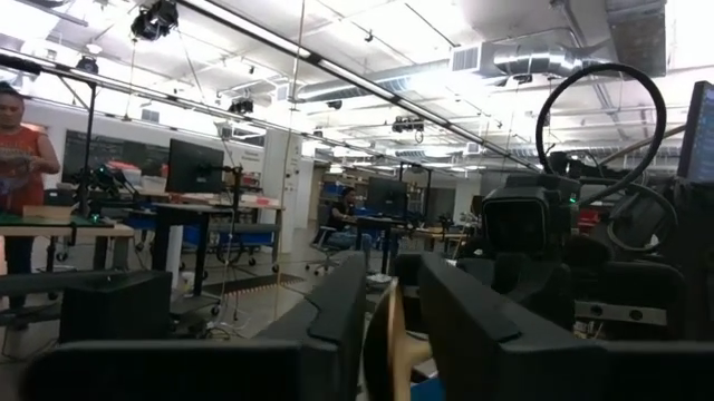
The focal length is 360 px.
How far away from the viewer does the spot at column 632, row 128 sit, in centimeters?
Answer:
490.3 cm, roughly.
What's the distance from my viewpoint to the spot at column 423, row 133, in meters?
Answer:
It's roughly 5.815 m from the lens.
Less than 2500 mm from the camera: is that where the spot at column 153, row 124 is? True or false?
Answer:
False
